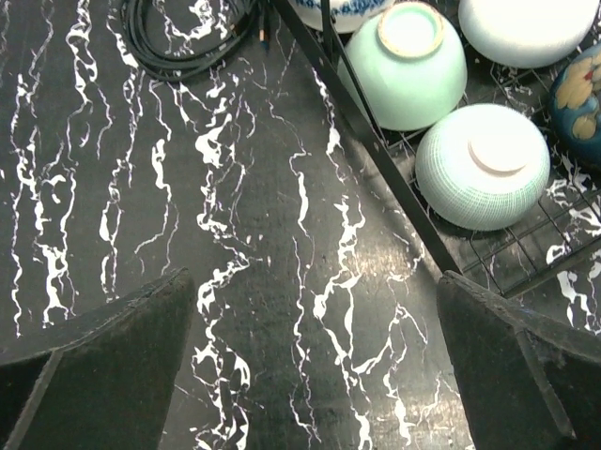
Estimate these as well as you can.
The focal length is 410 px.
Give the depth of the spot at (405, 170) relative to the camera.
15.1 in
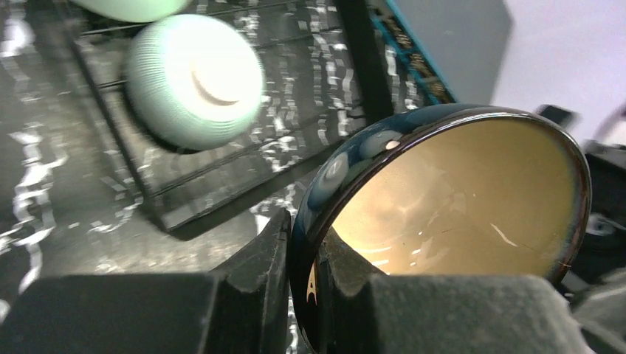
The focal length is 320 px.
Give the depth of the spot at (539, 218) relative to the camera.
5.4 in
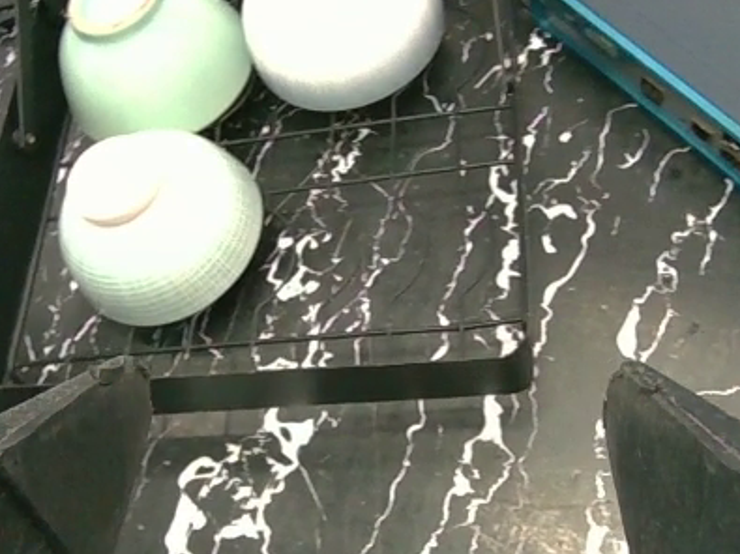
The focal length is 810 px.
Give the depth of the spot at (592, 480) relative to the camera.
14.4 in
